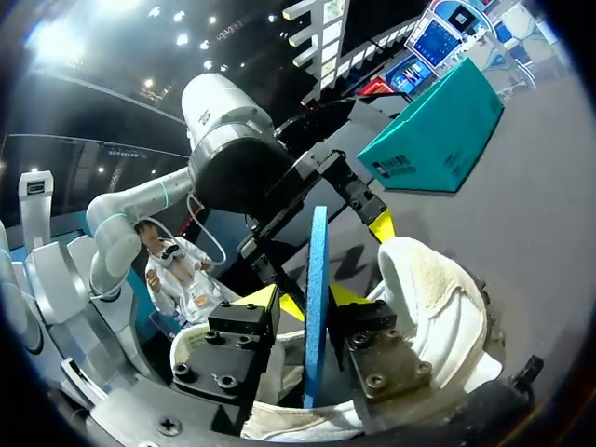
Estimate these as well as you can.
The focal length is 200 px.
Pick the nearer of the spot at column 212, row 284 and the spot at column 394, row 152.
Answer: the spot at column 394, row 152
So is the spot at column 285, row 326 further from the camera than 800 mm, would you say? Write 1 for yes and 0 for no.
Answer: 0
By what amount is the spot at column 328, row 50 deeper than the spot at column 414, row 233?
Answer: roughly 4147 mm
